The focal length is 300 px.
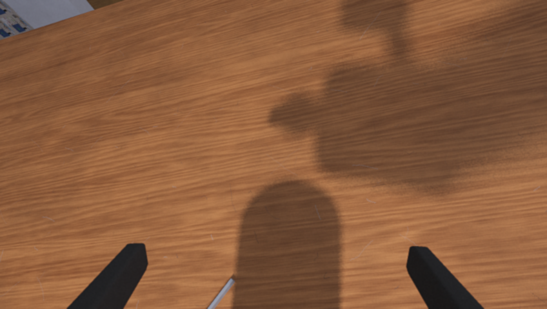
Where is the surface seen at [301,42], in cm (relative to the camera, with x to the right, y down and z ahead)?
(3.0, -12.1, 32.1)

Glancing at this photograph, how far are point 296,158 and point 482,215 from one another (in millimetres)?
134

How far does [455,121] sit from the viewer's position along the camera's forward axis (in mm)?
228

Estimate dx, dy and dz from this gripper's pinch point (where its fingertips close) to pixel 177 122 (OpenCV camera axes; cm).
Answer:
(-10.1, -6.6, 21.3)

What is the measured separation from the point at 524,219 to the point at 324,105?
0.535 feet

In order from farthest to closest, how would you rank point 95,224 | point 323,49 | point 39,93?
point 39,93 > point 323,49 > point 95,224

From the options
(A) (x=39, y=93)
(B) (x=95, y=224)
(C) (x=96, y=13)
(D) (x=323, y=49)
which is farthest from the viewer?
(C) (x=96, y=13)

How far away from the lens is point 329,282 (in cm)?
19.4

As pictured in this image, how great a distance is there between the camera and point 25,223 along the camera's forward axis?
292 mm

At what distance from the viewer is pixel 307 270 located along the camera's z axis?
0.202m

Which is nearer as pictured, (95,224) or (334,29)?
(95,224)

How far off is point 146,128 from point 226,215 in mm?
147

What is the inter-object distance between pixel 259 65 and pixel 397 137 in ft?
0.536

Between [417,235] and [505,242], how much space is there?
0.048 metres

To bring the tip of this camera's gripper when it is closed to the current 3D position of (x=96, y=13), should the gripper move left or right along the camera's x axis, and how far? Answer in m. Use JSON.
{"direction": "left", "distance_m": 0.294}

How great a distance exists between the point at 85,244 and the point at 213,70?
8.41 inches

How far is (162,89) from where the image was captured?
34.3 cm

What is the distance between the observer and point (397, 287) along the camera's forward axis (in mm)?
183

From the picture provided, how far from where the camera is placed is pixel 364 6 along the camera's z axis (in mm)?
324

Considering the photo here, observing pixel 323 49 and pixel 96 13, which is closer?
pixel 323 49

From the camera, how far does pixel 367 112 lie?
0.254m

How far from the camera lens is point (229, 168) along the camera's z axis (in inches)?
10.30

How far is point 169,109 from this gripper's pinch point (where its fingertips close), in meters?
0.267

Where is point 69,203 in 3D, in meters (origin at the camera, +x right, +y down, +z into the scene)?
(-0.199, 0.048, 0.290)

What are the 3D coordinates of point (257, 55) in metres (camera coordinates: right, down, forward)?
(-0.018, -0.110, 0.329)

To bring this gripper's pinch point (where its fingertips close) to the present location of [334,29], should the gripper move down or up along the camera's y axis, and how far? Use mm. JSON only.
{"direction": "up", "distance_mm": 166}
